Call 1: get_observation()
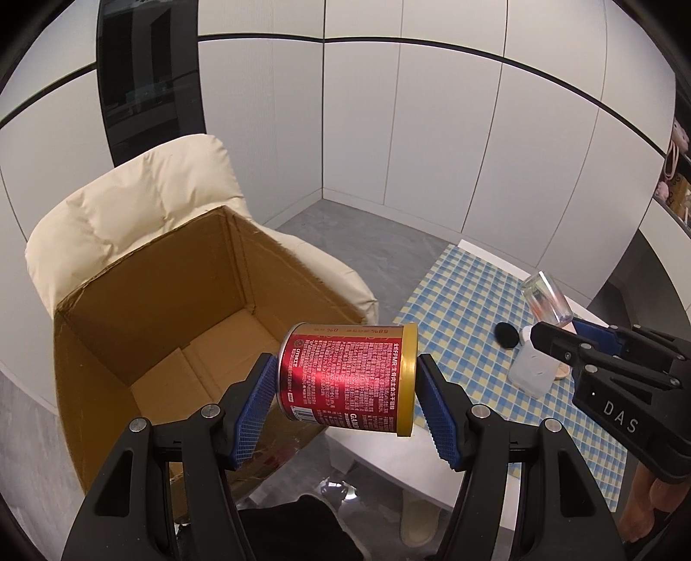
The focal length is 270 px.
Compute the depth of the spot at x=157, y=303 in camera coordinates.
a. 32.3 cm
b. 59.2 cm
a
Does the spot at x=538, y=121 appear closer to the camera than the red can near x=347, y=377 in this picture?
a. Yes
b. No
b
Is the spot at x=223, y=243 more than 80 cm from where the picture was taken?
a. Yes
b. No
b
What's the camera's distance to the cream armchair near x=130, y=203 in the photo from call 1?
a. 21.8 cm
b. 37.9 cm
b
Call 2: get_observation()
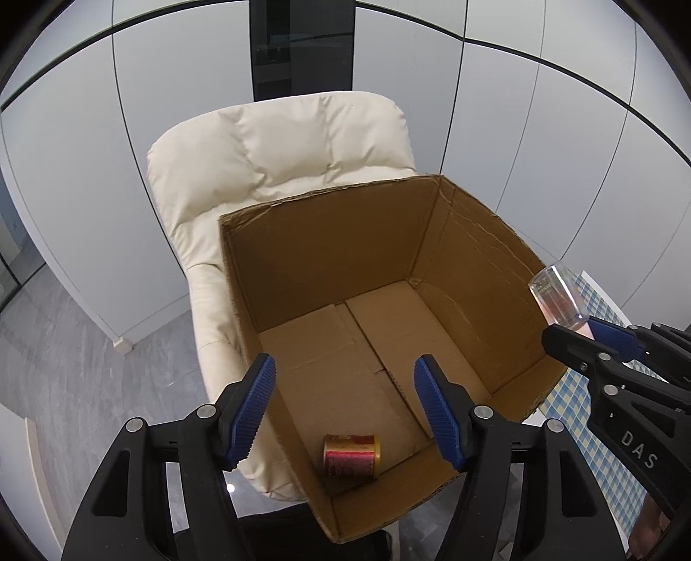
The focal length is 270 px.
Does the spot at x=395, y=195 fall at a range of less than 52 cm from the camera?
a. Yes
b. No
a
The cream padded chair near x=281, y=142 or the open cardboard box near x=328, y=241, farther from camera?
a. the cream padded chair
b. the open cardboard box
a
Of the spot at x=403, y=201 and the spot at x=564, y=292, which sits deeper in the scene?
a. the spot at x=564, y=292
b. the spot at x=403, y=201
b
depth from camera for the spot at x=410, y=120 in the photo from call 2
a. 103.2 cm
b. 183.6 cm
a
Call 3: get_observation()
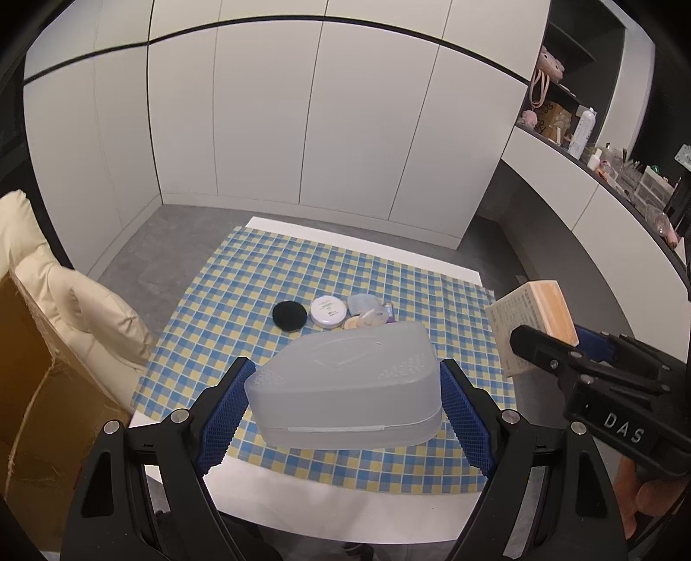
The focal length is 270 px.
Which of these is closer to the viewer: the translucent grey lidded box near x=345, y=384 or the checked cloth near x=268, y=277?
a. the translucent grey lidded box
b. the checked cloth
a
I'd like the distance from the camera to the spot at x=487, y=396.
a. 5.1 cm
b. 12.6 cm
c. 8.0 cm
c
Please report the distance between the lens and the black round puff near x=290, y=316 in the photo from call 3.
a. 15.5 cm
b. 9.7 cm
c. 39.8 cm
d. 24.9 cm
c
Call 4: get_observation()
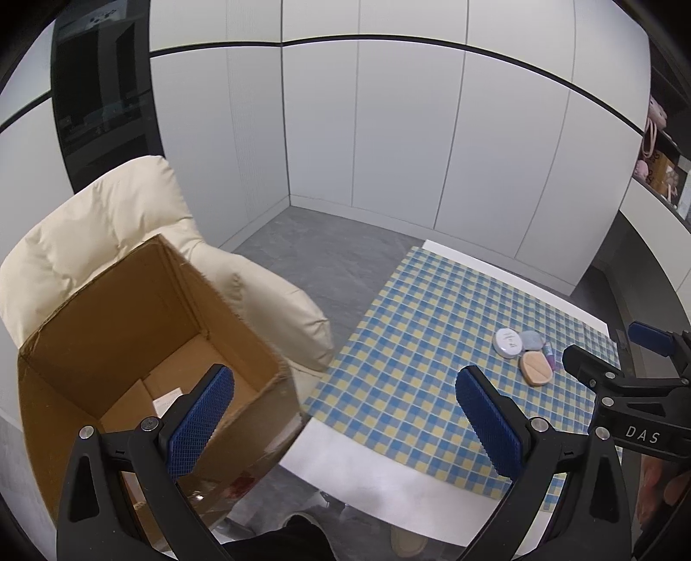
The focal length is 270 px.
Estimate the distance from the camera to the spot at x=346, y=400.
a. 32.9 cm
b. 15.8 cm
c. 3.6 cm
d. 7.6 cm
a
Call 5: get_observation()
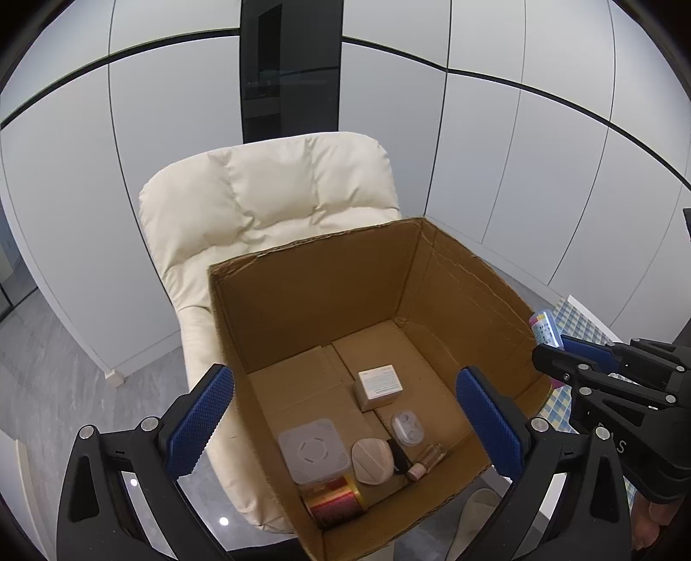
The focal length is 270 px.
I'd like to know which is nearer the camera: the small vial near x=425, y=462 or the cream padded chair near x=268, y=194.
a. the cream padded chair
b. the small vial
b
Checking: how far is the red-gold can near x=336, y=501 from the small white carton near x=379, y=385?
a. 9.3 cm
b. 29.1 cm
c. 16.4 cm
c
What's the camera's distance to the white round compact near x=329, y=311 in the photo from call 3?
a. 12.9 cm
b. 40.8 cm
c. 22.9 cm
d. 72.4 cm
b
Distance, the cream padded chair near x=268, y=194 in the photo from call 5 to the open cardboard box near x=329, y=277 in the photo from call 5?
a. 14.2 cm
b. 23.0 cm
b
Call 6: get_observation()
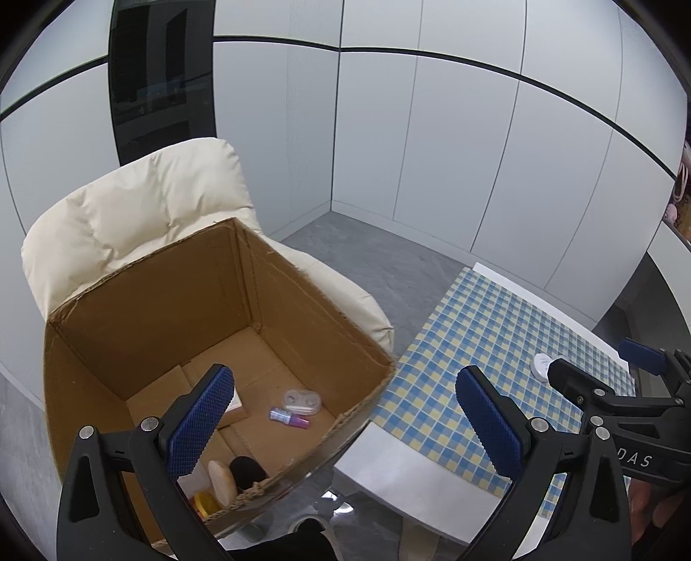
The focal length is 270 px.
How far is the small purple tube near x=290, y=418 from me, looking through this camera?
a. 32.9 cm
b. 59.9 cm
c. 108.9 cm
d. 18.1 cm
a
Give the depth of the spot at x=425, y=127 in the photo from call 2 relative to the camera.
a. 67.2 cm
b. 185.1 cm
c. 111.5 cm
c
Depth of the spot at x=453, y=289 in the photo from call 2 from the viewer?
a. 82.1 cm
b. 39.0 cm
b
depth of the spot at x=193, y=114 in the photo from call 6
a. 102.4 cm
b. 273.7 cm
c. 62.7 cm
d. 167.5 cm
c
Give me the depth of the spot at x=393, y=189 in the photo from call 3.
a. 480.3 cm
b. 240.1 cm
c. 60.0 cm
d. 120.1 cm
d
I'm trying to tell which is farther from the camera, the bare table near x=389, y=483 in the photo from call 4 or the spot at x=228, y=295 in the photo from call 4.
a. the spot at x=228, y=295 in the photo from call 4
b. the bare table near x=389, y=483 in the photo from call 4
a
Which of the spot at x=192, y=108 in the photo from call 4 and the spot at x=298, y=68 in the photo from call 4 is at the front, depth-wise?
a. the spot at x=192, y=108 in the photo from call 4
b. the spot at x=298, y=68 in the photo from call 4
a
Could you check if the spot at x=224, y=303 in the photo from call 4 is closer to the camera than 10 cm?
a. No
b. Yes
a
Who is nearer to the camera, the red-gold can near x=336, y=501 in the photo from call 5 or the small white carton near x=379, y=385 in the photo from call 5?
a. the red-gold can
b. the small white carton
a
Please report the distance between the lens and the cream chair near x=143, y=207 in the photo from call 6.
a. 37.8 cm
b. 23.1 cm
a
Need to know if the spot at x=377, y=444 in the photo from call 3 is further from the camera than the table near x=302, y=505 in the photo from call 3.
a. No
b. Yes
a
